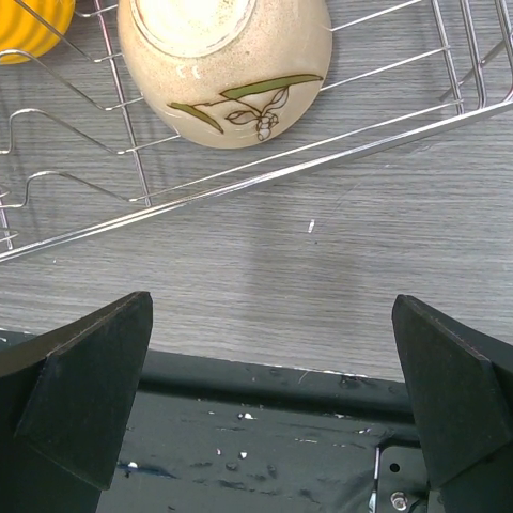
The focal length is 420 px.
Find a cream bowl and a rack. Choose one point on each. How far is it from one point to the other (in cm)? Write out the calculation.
Cream bowl: at (230, 72), depth ≈ 18.7 cm
Rack: at (52, 146), depth ≈ 30.3 cm
Gap in the image plane ≈ 14.3 cm
Depth gap = 30.3 - 18.7 = 11.6 cm
Total distance = √(gap in the image plane² + depth gap²) = √(14.3² + 11.6²) = 18.4 cm
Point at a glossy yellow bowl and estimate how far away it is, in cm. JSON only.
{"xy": [14, 29], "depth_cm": 22.7}
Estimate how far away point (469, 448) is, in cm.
9.0
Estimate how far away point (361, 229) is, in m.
0.264
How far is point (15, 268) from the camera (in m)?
0.317
